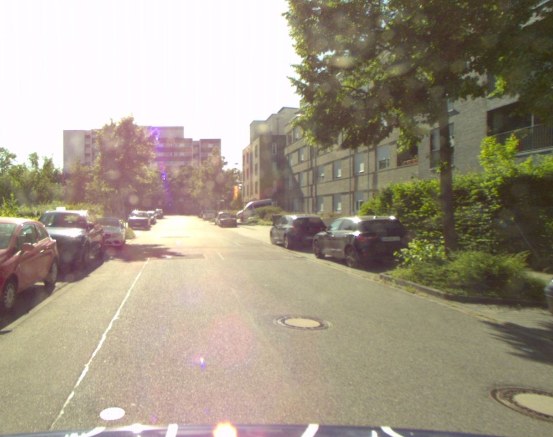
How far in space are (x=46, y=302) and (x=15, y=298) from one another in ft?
4.07

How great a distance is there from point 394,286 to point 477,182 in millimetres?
5805

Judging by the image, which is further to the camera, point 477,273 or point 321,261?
point 321,261

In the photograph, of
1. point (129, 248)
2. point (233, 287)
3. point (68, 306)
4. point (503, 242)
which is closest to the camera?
point (68, 306)

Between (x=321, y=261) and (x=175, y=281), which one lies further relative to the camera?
(x=321, y=261)

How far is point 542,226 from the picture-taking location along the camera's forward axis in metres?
15.0

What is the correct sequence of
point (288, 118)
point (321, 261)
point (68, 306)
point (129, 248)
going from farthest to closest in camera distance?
1. point (288, 118)
2. point (129, 248)
3. point (321, 261)
4. point (68, 306)

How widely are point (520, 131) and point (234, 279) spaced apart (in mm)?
16092

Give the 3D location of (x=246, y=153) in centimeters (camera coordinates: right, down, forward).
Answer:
(-604, -1169, 7562)

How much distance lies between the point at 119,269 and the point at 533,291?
9.56m

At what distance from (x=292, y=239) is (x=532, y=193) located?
7931 millimetres

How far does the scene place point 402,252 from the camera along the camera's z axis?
12002 millimetres

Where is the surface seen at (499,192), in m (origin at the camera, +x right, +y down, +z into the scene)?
(5.42, -0.65, 12.41)

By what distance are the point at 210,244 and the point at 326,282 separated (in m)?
11.1

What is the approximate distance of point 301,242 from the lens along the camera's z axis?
1774 cm

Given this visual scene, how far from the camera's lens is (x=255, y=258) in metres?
15.1

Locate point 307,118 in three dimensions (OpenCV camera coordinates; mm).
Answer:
(613, -2502, 10869)

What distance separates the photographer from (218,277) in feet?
33.9

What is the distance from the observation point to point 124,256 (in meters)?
14.9

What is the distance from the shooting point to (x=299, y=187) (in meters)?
52.5

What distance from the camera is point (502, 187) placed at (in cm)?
1237

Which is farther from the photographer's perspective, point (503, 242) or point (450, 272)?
point (503, 242)

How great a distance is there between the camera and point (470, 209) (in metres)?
13.6
